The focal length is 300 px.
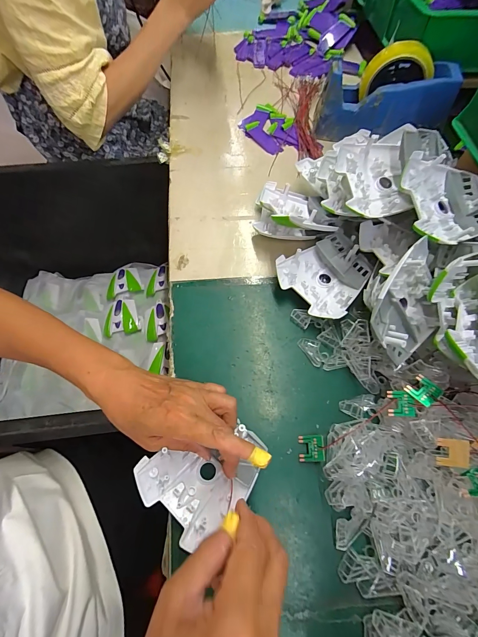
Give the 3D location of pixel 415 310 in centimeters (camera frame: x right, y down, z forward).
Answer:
(18.6, -0.8, 31.8)

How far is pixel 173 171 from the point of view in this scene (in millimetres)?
493

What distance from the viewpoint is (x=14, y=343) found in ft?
0.96

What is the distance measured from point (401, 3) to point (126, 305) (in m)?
0.75

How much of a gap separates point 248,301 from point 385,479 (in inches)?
9.44

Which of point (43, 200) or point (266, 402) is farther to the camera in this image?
point (43, 200)

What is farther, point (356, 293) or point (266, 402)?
point (356, 293)

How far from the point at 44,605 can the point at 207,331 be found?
1.006ft

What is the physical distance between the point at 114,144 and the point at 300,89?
1.271 feet

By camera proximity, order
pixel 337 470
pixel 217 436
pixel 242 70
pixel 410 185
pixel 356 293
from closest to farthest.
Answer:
1. pixel 217 436
2. pixel 337 470
3. pixel 410 185
4. pixel 356 293
5. pixel 242 70

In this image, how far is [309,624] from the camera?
0.26m

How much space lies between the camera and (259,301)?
1.277 feet

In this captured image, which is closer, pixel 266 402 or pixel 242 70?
pixel 266 402

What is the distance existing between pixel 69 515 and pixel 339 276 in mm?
436

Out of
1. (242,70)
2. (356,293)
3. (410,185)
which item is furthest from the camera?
(242,70)

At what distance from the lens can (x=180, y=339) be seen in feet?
1.20

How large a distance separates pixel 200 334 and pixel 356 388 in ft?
0.63

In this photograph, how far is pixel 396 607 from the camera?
0.26m

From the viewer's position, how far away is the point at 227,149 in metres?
0.52

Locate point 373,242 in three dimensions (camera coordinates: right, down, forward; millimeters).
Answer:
(169, -95, 377)

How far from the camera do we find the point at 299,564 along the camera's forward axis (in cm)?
27.3

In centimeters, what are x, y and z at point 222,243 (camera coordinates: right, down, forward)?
(-2.3, -10.8, 42.8)

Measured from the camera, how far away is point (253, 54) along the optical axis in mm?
633
